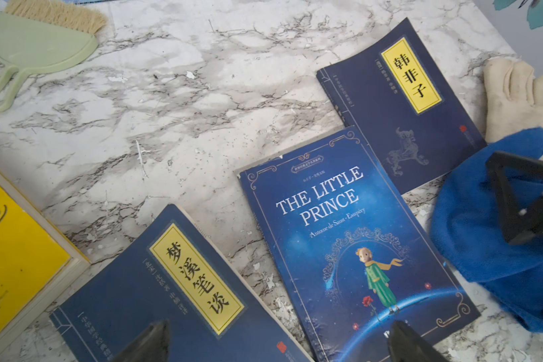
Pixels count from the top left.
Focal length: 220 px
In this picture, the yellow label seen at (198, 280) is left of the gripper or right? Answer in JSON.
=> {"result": "left"}
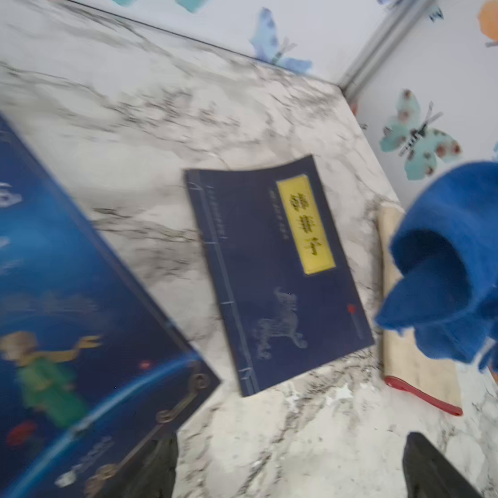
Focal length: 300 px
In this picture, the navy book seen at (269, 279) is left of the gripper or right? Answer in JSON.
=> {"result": "left"}
